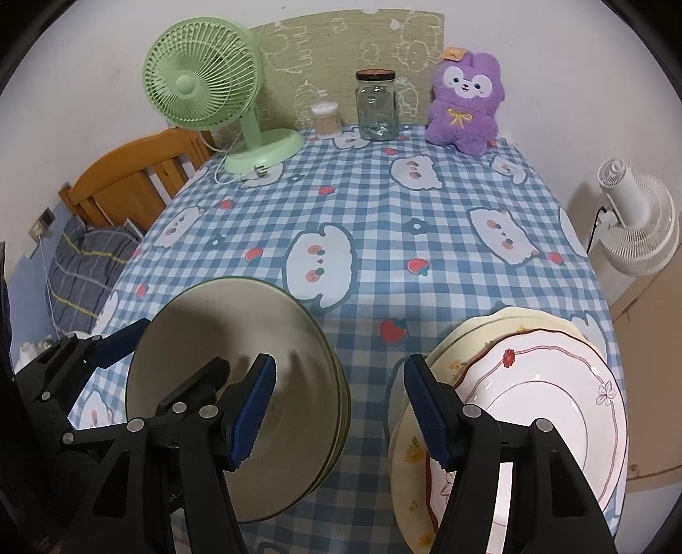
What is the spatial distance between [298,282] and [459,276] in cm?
16.4

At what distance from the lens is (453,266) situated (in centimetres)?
25.4

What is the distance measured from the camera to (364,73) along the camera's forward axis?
13.15 inches

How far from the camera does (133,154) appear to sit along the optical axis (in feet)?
1.713

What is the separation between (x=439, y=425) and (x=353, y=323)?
0.540ft

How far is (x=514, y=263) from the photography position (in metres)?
0.246

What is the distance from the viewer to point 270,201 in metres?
0.358

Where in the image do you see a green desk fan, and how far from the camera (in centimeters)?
(205, 85), 25.0 centimeters

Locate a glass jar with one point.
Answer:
[377, 107]

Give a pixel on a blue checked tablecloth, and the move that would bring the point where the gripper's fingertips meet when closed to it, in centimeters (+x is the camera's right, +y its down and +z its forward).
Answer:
[384, 205], offset (5.6, -14.8, 18.8)

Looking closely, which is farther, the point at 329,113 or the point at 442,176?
the point at 329,113

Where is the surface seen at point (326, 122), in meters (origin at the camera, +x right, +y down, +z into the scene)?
(-0.024, -0.330, 0.430)

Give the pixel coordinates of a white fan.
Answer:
[640, 222]

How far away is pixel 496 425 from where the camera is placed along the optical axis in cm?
6.4

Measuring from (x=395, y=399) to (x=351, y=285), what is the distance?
0.116 metres

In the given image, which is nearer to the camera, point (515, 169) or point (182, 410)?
point (182, 410)

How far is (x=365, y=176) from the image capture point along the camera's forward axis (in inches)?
14.42

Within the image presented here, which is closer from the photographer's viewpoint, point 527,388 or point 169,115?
point 527,388

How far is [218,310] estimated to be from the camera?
13.9 centimetres

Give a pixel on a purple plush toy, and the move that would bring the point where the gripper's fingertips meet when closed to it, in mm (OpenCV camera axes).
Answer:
[465, 102], offset (213, -360, 191)

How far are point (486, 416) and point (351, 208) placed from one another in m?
0.298

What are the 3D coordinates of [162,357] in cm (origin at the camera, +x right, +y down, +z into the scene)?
(-10.5, 3.8, 12.7)
